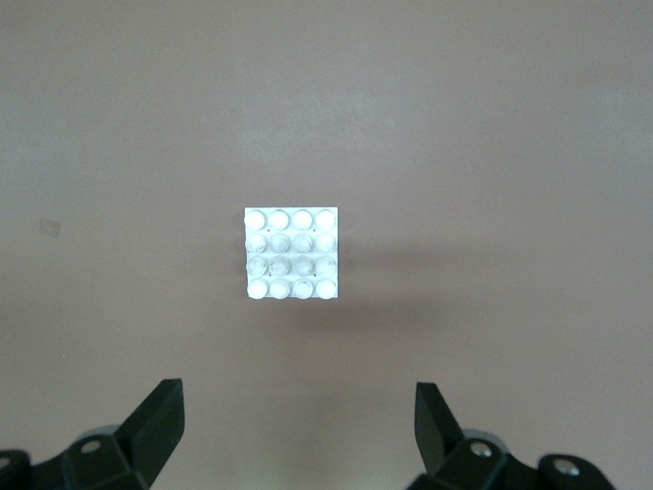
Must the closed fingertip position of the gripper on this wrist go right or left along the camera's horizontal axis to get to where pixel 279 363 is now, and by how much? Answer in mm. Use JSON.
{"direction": "left", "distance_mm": 63}

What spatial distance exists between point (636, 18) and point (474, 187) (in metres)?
0.281

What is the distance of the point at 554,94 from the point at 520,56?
6.6 centimetres

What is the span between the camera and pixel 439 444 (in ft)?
0.400

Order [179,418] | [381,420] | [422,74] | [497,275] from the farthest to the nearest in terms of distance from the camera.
[381,420] → [497,275] → [422,74] → [179,418]

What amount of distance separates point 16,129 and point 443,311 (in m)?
0.644

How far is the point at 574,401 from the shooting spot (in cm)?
58.2

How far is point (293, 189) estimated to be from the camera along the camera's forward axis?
0.541 meters

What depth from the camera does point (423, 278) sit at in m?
0.557

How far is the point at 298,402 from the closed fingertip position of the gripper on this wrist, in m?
0.466

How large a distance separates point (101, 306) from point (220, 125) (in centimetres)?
31.9

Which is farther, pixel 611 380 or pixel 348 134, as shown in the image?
pixel 611 380

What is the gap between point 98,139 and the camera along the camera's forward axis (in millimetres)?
536

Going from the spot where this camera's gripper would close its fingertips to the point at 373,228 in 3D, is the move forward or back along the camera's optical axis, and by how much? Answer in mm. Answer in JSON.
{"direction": "forward", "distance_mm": 383}

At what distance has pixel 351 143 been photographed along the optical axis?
1.733ft

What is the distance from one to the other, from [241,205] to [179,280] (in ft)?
0.467

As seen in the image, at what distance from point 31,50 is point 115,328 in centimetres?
39.3

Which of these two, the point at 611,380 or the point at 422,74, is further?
the point at 611,380

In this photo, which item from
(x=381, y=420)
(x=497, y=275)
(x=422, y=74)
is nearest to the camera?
(x=422, y=74)

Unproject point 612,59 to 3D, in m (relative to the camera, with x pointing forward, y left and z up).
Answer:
(0.502, -0.364, 0.240)

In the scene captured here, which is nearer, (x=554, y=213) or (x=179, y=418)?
(x=179, y=418)

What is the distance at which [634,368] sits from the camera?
0.571m

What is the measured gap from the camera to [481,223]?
0.542 metres

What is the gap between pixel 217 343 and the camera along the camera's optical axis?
1.906ft

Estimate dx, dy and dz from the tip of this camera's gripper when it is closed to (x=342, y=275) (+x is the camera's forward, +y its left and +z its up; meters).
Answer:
(0.396, -0.029, 0.019)

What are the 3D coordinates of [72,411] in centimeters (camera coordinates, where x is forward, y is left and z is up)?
(60.6, 39.7, -25.6)

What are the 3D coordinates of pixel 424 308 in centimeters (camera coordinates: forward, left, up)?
(56.4, -13.7, -8.9)
